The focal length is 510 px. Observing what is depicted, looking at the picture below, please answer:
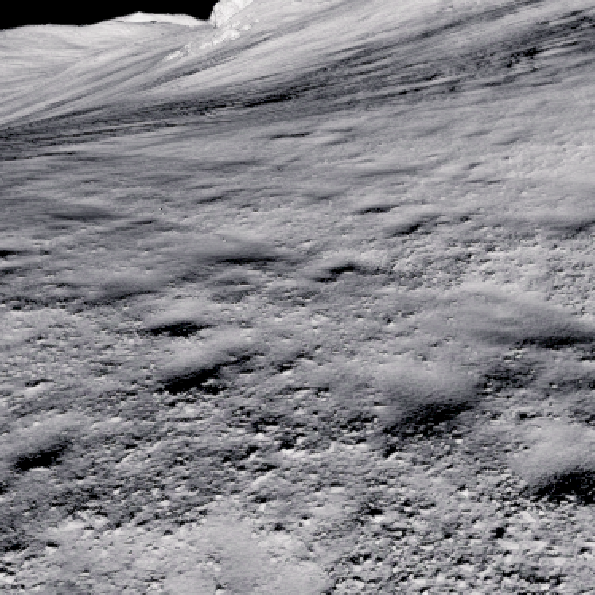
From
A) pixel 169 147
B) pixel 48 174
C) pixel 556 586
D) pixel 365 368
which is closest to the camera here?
pixel 556 586

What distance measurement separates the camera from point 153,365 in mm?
5013

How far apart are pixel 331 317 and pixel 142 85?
153ft

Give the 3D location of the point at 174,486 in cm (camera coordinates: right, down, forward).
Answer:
(-87, 135, 354)

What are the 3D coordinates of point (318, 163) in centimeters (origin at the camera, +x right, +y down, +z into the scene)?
(50, -280, 1132)

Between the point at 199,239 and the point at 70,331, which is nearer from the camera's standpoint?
the point at 70,331

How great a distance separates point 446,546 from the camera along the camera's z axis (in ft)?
9.52

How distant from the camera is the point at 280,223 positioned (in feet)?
27.5

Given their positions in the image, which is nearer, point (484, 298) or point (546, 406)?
point (546, 406)

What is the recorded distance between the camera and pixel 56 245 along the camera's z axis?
27.2 ft

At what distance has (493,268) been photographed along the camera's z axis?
20.3 feet

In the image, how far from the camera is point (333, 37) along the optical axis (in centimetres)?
3915

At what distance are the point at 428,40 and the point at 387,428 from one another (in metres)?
29.7

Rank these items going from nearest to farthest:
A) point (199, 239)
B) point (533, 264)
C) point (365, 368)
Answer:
1. point (365, 368)
2. point (533, 264)
3. point (199, 239)

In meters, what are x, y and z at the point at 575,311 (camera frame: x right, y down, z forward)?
(2.94, 0.16, 5.23)

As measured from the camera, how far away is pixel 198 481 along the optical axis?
356 centimetres

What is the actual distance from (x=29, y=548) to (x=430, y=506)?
8.50 feet

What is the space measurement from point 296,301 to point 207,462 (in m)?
2.64

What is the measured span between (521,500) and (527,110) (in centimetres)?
1074

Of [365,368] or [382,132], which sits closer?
[365,368]

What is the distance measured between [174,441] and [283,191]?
655 cm

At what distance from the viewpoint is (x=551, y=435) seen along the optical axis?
364 centimetres

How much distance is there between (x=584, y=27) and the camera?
18906mm
